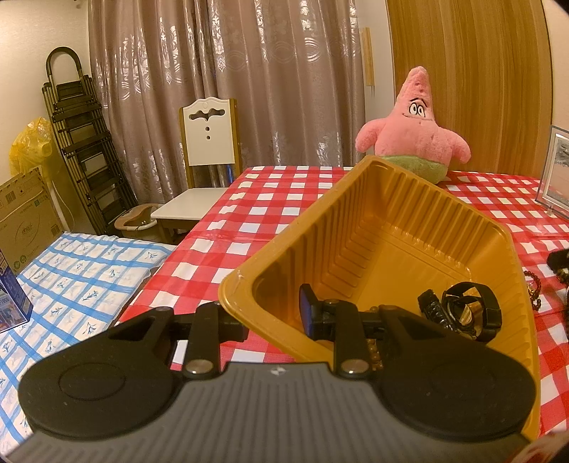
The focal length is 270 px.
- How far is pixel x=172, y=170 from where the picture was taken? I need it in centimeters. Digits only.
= 168.2
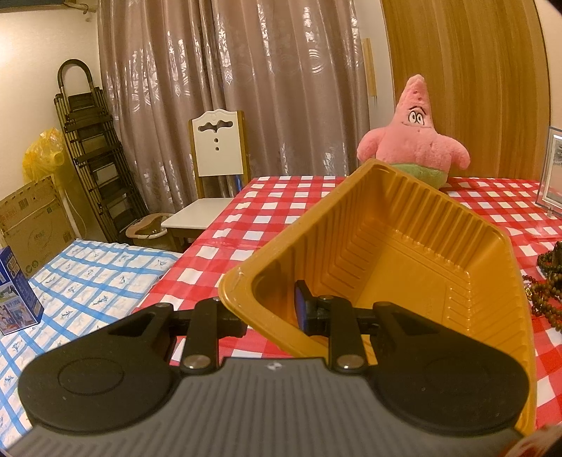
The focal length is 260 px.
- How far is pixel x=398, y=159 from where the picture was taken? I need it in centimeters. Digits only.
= 45.2
